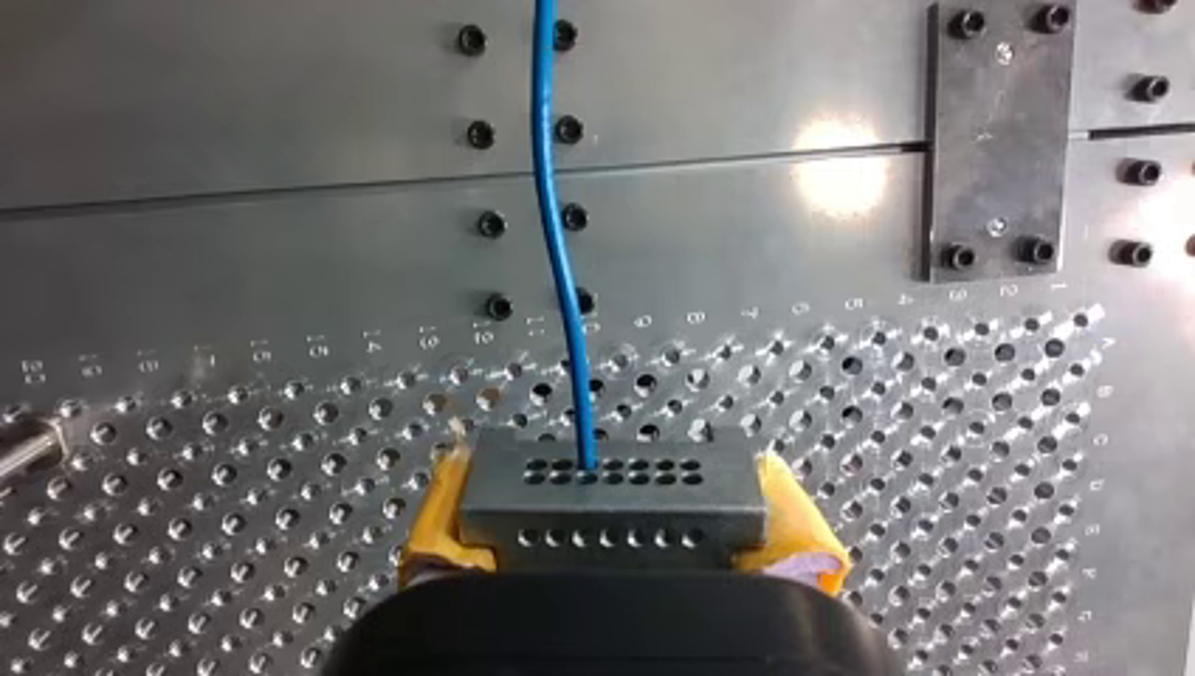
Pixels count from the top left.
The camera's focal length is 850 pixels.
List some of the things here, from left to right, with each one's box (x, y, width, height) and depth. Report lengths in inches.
1. gray metal plate: [0, 155, 1110, 518]; 12.3 in
2. black bolt: [457, 25, 31, 31]; 11.3 in
3. black bolt: [468, 121, 28, 28]; 11.6 in
4. black bolt: [476, 211, 31, 28]; 11.9 in
5. black bolt: [485, 293, 28, 28]; 12.2 in
6. black bolt: [552, 20, 26, 34]; 11.3 in
7. black bolt: [555, 115, 28, 29]; 11.7 in
8. black bolt: [561, 203, 28, 28]; 12.0 in
9. gray metal plate: [924, 0, 150, 282]; 11.9 in
10. black bolt: [941, 245, 37, 25]; 12.2 in
11. black bolt: [1017, 237, 40, 28]; 12.4 in
12. black bolt: [1113, 242, 40, 26]; 12.8 in
13. black bolt: [1125, 161, 39, 25]; 12.3 in
14. black bolt: [1130, 76, 40, 28]; 12.0 in

